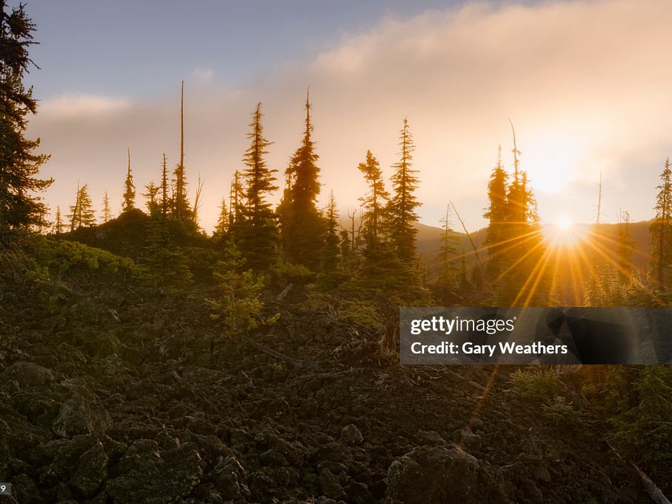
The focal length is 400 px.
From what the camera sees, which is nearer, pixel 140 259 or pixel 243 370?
pixel 243 370

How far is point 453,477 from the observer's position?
270 inches

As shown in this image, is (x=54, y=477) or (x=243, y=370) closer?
(x=54, y=477)

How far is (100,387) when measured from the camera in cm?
925

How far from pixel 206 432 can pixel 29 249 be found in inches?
632

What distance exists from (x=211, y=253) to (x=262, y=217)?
13.7 ft

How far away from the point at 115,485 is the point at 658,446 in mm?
10157

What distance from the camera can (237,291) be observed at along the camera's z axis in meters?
15.1

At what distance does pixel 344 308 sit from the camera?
1955 cm

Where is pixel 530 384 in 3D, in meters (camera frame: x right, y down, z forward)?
(5.25, 3.59, 10.86)

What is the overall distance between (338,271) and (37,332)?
16378 mm

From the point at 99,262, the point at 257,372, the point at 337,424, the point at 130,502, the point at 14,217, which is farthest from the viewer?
the point at 99,262

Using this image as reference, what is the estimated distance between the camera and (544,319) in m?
14.3

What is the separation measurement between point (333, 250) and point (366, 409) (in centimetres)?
1768

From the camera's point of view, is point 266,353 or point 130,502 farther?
point 266,353

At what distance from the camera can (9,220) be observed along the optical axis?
632 inches

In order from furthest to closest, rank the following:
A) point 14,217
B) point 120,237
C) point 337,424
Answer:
point 120,237 → point 14,217 → point 337,424

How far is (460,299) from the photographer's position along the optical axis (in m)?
29.5

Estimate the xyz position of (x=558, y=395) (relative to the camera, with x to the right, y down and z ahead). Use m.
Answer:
(5.97, 3.85, 10.84)

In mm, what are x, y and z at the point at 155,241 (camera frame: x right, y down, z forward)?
(-9781, -552, 21224)

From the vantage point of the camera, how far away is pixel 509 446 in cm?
863

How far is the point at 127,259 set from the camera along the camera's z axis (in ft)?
74.3

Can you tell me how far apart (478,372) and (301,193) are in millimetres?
24136
